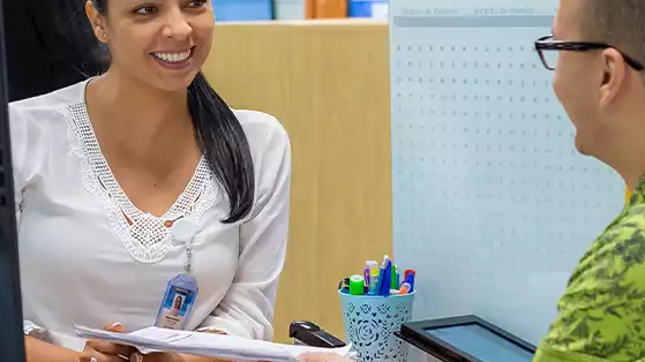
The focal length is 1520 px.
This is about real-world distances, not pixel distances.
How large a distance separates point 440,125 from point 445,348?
38 centimetres

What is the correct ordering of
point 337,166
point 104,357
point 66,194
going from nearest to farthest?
point 104,357 → point 66,194 → point 337,166

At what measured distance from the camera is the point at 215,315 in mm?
2301

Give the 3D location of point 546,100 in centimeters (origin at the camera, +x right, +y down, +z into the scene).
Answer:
(31, -11, 210)

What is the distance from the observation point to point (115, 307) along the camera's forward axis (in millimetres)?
2228

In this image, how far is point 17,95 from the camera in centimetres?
415

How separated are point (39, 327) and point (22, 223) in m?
0.17

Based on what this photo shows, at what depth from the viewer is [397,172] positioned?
7.61 ft

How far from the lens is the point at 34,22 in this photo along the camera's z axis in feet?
13.5

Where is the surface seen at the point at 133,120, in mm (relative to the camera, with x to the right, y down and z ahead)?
(-285, -91, 2294)

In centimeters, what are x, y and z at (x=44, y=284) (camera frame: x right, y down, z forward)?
(-41, 15, 223)

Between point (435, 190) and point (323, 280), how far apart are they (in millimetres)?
2156

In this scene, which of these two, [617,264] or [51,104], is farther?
[51,104]

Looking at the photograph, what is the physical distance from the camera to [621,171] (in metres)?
1.54

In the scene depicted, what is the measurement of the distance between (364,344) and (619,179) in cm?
41

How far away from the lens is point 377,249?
4.19 meters

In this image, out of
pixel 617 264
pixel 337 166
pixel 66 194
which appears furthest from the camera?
pixel 337 166

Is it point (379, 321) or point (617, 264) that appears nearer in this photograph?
point (617, 264)

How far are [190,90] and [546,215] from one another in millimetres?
597

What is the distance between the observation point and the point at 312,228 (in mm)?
4381

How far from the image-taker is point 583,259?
1.43 metres

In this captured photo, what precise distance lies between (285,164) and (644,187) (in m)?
0.97
